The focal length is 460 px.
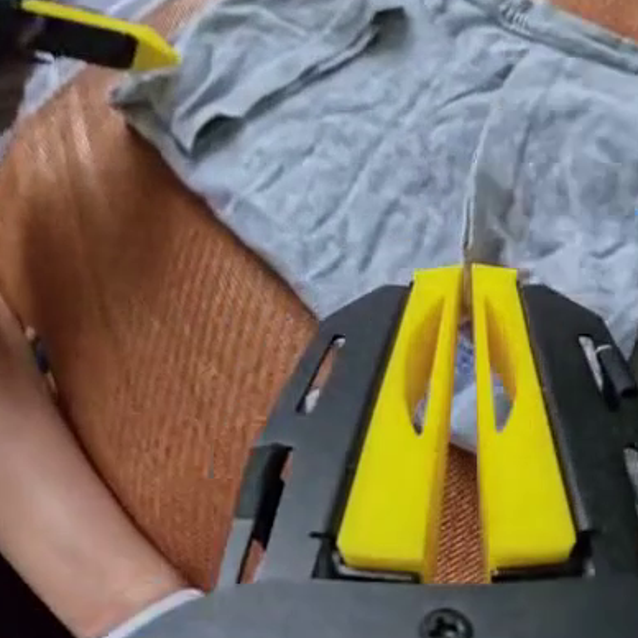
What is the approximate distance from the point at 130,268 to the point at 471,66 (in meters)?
0.292

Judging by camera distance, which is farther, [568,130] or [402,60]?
[402,60]

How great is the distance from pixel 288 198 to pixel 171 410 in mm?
167

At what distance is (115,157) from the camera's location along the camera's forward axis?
0.386 metres

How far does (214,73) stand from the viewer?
1.129 ft

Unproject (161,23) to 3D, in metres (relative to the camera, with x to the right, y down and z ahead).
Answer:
(-0.174, -0.274, 0.400)

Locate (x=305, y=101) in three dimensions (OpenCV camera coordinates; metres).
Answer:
(-0.017, -0.155, 0.318)

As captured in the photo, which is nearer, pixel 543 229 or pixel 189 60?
pixel 543 229

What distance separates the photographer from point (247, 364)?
0.308 m

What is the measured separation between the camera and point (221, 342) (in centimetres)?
31.8

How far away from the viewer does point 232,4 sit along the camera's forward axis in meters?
0.351

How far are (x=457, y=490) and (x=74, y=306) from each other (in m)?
0.332

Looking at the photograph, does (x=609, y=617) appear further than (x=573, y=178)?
No

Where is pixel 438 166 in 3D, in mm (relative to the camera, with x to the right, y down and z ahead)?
(71, -95, 273)

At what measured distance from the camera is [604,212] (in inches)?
8.74

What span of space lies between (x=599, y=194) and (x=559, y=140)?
4.2cm

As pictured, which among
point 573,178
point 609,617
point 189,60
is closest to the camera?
point 609,617

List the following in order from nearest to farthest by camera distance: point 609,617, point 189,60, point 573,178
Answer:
point 609,617
point 573,178
point 189,60

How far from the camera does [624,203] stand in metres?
0.216

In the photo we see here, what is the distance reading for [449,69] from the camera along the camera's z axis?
10.97 inches

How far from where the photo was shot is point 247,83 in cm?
33.5

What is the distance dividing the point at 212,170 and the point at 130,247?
0.094m

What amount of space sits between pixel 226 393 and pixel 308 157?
0.165 metres
